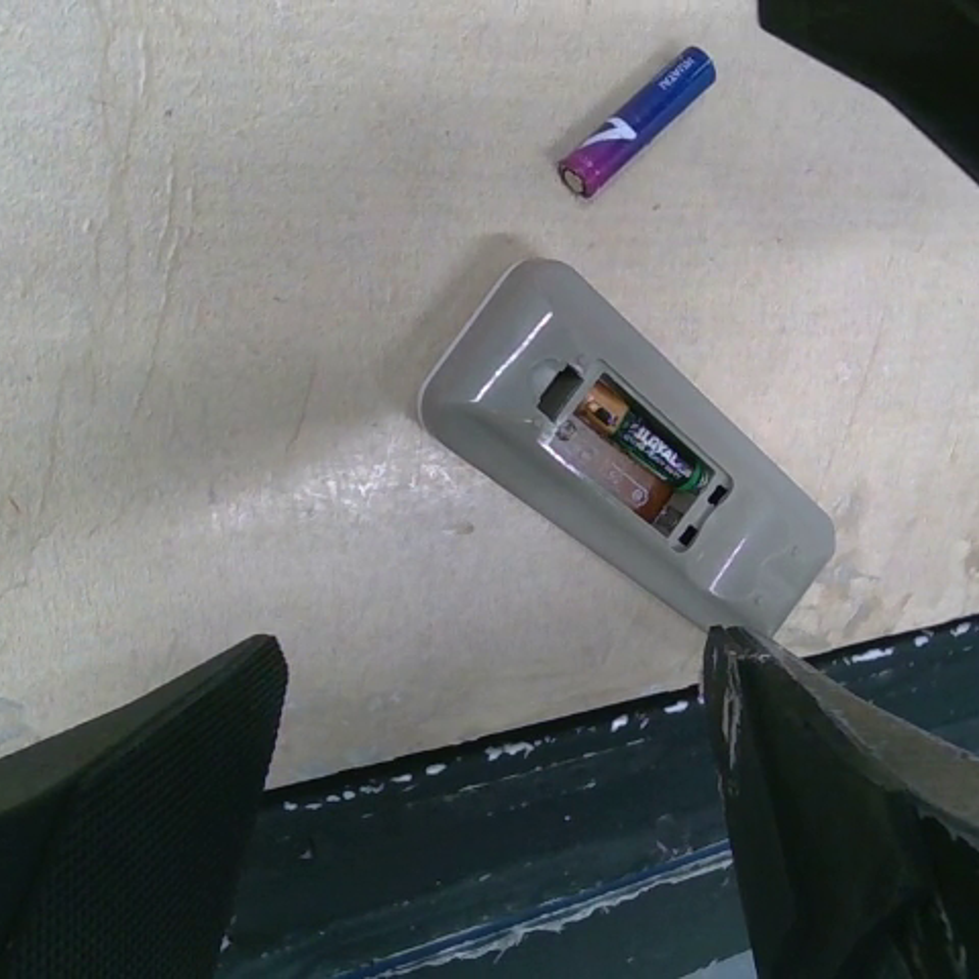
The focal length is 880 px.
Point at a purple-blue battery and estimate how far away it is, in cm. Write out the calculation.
Pixel: (674, 90)
Opposite edges: (567, 186), (708, 59)
Apparent size = sqrt((708 - 567)**2 + (186 - 59)**2) = 190 px
Actual size ~ 4.5 cm
Distance = focal length * actual size / apparent size = 880 * 4.5 / 190 = 20.8 cm
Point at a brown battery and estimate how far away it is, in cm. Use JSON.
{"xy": [594, 459], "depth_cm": 21.0}
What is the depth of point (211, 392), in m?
0.184
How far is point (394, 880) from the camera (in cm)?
24.3
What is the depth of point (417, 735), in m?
0.235
